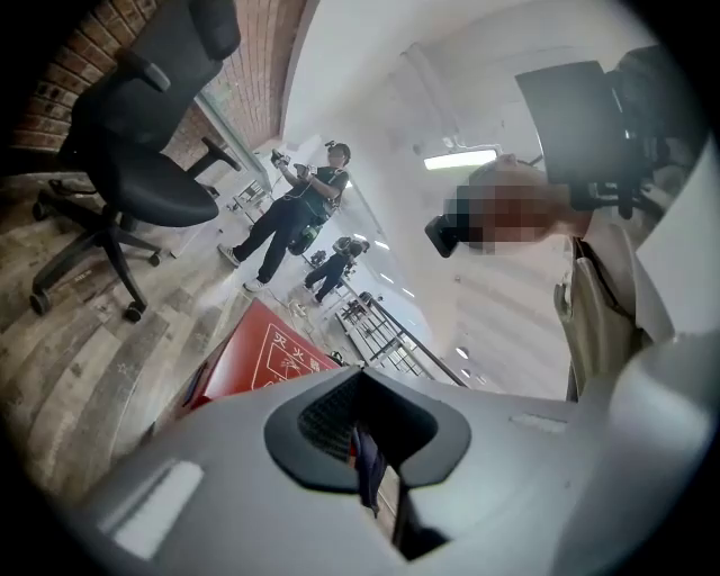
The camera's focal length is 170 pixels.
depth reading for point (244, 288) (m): 1.322
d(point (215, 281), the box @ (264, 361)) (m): 1.212
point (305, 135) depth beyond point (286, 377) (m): 2.038
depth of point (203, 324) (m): 0.667
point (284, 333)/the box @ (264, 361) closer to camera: box @ (264, 361)
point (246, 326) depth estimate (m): 0.191
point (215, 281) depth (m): 0.988
